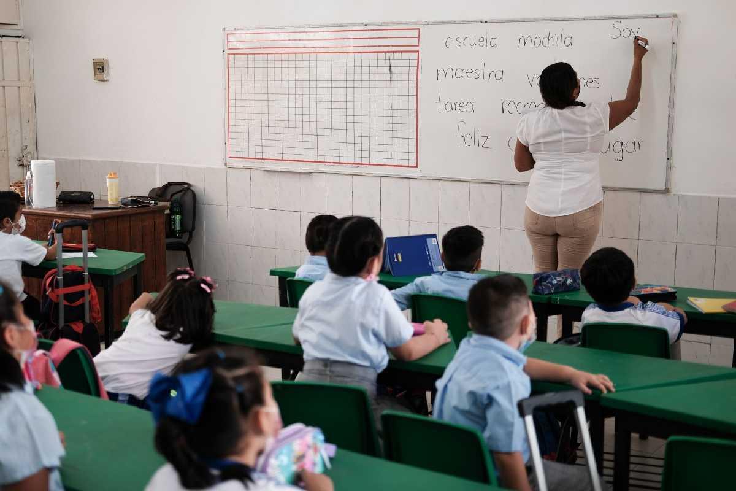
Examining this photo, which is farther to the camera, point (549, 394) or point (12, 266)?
point (12, 266)

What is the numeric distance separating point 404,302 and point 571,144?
5.38 feet

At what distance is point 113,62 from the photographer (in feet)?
24.6

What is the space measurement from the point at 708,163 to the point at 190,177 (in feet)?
13.4

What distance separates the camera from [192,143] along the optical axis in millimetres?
7148

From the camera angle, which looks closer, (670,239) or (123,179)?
(670,239)

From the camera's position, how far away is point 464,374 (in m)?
2.38

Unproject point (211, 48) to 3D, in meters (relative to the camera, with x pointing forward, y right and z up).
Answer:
(6.92, -1.25, 1.58)

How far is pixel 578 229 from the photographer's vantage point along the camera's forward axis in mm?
4988

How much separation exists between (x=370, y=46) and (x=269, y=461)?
464 cm

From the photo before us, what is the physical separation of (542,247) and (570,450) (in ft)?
6.34

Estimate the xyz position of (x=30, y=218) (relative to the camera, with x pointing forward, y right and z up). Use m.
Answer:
(6.26, -2.44, 0.19)

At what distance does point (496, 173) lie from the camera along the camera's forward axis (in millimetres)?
5734

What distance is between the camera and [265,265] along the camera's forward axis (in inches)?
275

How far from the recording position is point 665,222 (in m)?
5.22

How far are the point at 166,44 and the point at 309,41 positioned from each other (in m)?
1.46

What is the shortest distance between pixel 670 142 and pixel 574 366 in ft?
8.90

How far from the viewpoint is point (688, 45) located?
5.02 metres

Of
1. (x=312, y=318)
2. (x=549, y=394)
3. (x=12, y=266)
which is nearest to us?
(x=549, y=394)

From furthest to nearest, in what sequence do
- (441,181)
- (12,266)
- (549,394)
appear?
(441,181) > (12,266) > (549,394)

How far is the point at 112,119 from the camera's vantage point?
757cm

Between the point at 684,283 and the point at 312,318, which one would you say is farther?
the point at 684,283

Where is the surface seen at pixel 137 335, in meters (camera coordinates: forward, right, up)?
(3.32, -0.89, -0.35)
